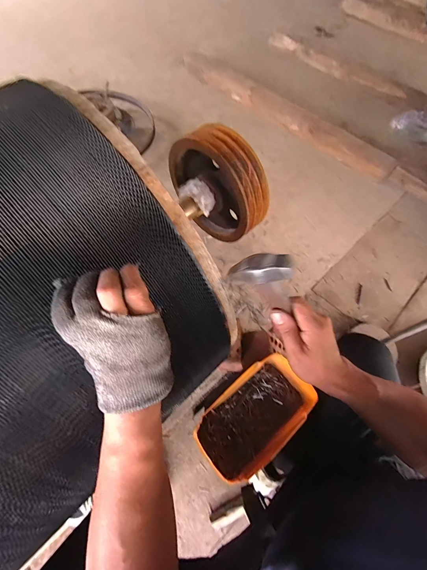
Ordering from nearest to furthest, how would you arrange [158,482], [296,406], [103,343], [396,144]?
1. [103,343]
2. [158,482]
3. [296,406]
4. [396,144]

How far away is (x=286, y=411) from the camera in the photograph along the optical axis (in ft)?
1.68

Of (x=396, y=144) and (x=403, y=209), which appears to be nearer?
(x=403, y=209)

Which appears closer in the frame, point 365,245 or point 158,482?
point 158,482

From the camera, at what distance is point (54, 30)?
172.4 cm

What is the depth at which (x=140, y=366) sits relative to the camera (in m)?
0.26

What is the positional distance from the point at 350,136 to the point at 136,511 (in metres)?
1.65

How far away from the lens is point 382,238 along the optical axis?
120.5 centimetres

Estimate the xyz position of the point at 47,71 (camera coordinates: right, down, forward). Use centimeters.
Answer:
(-99.6, -127.9, 163.3)

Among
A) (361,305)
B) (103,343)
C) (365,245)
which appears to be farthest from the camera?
(365,245)

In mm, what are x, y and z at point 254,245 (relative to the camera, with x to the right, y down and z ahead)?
(164, -156, 1082)

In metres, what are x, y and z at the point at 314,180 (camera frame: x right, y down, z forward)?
(0.487, -0.502, 1.308)

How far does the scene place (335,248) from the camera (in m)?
1.17

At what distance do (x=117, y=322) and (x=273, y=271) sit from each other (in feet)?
0.54

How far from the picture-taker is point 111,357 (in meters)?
0.25

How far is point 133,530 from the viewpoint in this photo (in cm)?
25.1

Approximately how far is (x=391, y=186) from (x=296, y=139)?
508 millimetres

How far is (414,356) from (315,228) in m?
0.63

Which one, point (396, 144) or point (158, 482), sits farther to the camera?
point (396, 144)

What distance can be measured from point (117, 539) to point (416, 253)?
1.40m

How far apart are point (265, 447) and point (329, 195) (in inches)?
45.85

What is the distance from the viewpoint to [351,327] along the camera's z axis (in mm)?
997

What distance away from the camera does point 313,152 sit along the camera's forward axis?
134.5 centimetres
